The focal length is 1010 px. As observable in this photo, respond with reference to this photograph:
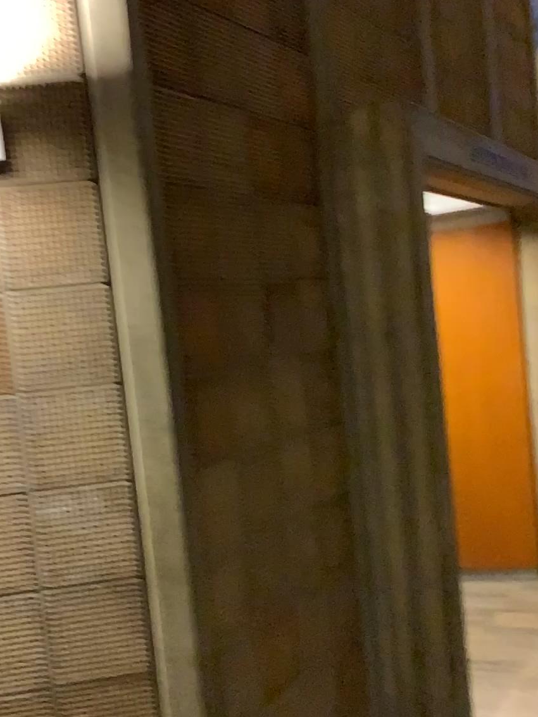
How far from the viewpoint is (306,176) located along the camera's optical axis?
11.2 ft

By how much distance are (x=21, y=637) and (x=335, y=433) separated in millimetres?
1348

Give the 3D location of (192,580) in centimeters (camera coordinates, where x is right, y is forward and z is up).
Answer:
(-20, 257, -57)

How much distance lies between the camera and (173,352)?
2569 millimetres

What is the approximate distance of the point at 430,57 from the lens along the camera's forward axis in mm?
4583

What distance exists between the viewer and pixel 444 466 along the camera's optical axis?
3.56 meters

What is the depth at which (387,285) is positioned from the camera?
3.43 metres

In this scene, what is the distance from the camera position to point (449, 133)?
398 cm

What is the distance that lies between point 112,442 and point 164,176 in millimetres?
696

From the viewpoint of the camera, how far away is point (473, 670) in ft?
14.0

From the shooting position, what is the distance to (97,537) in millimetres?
2551

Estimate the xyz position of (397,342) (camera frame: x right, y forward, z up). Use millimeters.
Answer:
(434, 3447, 52)

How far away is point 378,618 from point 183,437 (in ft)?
4.46

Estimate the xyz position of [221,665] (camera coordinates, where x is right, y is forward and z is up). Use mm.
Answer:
(-129, 2690, -828)

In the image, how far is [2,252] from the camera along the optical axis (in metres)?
2.51

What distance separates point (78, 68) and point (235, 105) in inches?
23.6

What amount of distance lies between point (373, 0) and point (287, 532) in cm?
218
